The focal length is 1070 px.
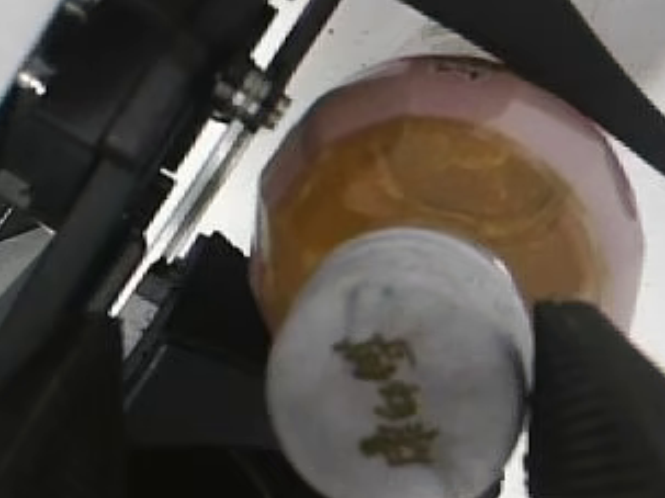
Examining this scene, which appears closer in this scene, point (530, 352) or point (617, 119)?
point (530, 352)

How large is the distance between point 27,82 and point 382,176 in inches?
2.06

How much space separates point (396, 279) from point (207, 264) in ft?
0.292

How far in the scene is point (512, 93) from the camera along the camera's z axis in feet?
0.555

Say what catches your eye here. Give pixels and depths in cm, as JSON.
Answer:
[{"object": "cap", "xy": [400, 371], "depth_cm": 12.2}]

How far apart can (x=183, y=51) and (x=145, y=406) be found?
0.064 metres

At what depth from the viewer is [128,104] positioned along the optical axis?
0.151 metres

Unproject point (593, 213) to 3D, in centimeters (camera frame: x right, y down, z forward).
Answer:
(4.0, -0.5, 16.6)

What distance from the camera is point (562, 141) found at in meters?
0.168

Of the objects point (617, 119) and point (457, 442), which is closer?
point (457, 442)

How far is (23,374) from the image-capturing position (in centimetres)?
10.2

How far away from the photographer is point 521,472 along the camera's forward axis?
0.355 meters

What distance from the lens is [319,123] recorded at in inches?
6.58

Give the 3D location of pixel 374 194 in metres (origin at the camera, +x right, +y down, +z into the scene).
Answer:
(0.006, -0.008, 0.156)

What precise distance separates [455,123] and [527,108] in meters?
0.016

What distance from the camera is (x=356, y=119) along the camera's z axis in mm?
163

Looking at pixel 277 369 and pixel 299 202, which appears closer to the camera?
pixel 277 369

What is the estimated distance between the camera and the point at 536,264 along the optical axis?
0.514 feet
